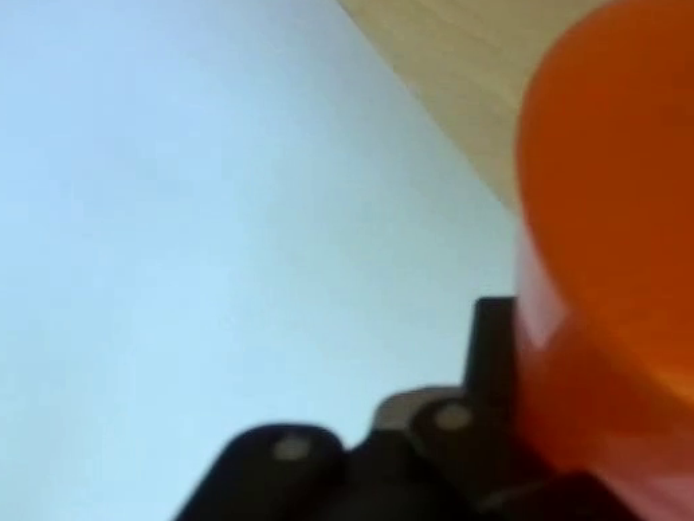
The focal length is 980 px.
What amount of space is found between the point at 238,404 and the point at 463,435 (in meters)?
0.421

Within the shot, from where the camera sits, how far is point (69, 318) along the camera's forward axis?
1.806 feet

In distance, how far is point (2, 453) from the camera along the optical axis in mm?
555

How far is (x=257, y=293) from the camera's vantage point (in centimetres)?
52.6

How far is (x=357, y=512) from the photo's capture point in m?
0.115

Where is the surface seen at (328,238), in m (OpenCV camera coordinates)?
(-0.008, -0.012, 0.521)

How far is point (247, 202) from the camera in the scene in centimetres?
53.0

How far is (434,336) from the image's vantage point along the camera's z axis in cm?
51.2

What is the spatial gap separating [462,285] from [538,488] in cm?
41.5

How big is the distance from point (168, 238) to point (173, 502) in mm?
136

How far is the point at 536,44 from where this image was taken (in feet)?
0.739

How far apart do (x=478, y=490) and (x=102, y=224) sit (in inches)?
18.57

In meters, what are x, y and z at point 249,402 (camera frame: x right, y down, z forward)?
(-0.048, 0.073, 0.526)

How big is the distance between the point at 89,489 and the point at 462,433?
46.3cm

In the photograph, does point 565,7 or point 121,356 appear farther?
point 121,356

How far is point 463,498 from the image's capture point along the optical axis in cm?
10.2

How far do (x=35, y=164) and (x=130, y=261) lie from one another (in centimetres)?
7.9

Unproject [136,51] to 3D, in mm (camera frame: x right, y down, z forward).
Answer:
(-112, -115, 567)

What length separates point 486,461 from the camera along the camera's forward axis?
4.26 inches
